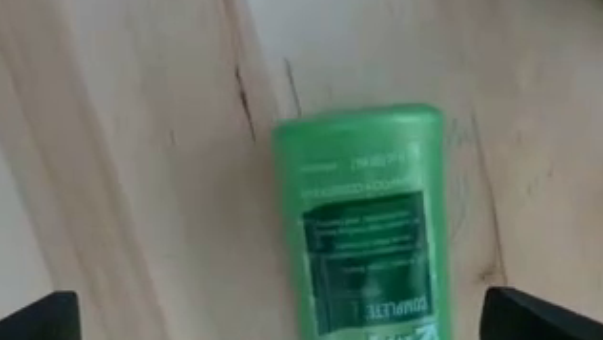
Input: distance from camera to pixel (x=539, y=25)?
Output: 15.8 centimetres
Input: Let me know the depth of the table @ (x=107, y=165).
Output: 15.5 centimetres
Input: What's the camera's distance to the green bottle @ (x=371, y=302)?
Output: 13.5 centimetres
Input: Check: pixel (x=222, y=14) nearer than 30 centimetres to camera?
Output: yep
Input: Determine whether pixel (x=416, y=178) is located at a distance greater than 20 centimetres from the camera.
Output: nope
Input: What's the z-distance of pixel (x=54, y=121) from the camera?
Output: 15.3 centimetres
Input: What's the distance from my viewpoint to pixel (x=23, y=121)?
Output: 15.3 centimetres
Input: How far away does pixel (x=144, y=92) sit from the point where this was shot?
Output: 15.4 centimetres
